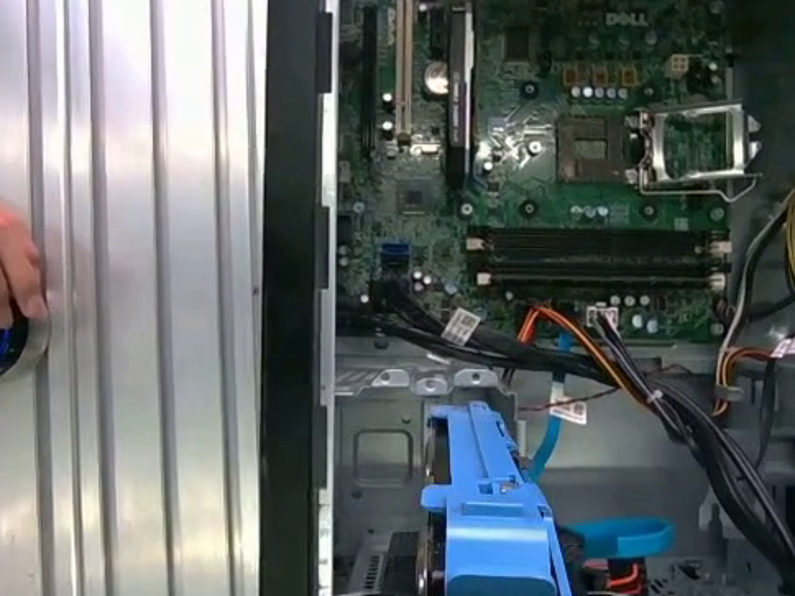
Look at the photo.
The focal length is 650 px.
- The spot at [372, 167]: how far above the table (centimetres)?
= 1.8
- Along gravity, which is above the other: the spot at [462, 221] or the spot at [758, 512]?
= spot at [758, 512]
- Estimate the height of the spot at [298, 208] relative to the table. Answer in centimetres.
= 17.5
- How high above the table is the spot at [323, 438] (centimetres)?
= 17.0
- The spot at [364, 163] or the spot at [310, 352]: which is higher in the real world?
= spot at [310, 352]
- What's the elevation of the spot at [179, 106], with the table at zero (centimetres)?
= 0.0
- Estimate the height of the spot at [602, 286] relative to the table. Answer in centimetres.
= 2.5
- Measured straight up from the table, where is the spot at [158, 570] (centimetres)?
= 0.0
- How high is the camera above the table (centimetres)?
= 42.0
